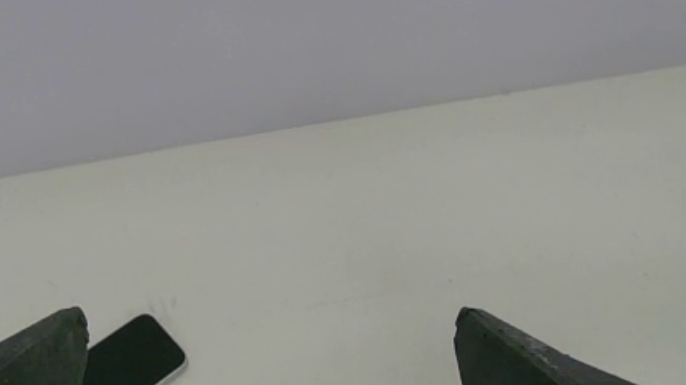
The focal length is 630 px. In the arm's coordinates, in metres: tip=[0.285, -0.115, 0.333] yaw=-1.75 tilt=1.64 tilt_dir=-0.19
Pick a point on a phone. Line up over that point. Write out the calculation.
Phone: pixel (137, 358)
Going straight down, the gripper lands: below the picture
Gap right in the picture ≈ -0.143 m
Gap up in the picture ≈ 0.201 m
Picture right, in the arm's axes = (cos(yaw), sin(yaw)) = (cos(-1.75), sin(-1.75)) = (-0.178, -0.984)
Picture up, in the arm's axes = (-sin(yaw), cos(yaw)) = (0.984, -0.178)
Move = gap right * picture right + gap up * picture up = -0.143 * (-0.178, -0.984) + 0.201 * (0.984, -0.178) = (0.223, 0.105) m
Goal = tip + move = (0.285, -0.115) + (0.223, 0.105) = (0.508, -0.010) m
Distance to move = sqrt(0.223^2 + 0.105^2) = 0.246 m
Lined up before moving (within 0.02 m)? 0.246 >= 0.02, so no
